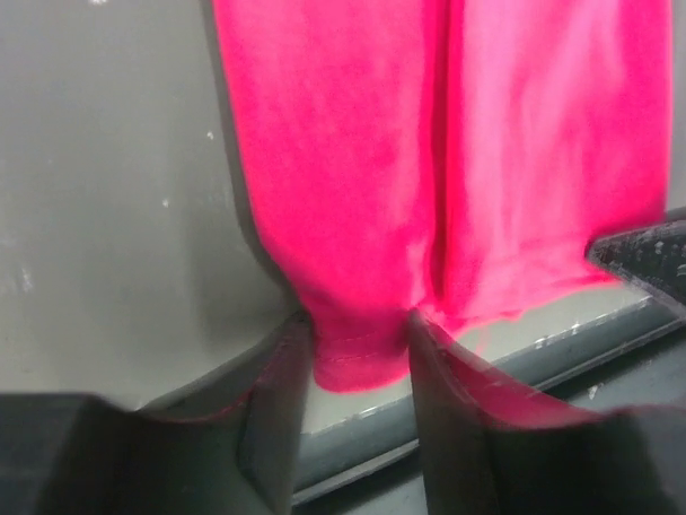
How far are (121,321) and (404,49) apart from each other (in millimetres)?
117

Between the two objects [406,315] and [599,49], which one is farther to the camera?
[599,49]

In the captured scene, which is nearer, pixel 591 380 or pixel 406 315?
pixel 406 315

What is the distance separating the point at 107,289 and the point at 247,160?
0.172 ft

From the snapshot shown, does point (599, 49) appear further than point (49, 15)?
Yes

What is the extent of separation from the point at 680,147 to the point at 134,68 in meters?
0.262

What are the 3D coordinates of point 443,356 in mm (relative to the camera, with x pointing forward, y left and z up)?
(105, -24, -24)

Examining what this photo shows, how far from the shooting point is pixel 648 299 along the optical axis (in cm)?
24.7

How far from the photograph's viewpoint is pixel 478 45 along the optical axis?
14.2cm

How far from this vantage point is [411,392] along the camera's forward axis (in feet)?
0.268

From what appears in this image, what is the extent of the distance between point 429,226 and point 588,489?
0.125 meters

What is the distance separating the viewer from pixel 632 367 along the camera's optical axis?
0.253 m

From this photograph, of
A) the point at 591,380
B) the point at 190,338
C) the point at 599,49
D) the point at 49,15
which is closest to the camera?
the point at 49,15

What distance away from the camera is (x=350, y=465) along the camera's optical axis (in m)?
0.175

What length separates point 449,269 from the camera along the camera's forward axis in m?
0.154

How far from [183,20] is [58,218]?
0.061 meters

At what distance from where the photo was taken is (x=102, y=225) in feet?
0.386

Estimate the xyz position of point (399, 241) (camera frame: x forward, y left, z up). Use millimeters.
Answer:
(146, -19, 5)

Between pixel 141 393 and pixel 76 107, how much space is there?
0.081m

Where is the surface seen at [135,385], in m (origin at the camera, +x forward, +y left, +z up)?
(0.130, 0.061, -0.038)

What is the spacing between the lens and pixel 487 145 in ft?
0.496

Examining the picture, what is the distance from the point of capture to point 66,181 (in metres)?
0.112

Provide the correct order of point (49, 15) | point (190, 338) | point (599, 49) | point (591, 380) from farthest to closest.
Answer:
point (591, 380)
point (599, 49)
point (190, 338)
point (49, 15)
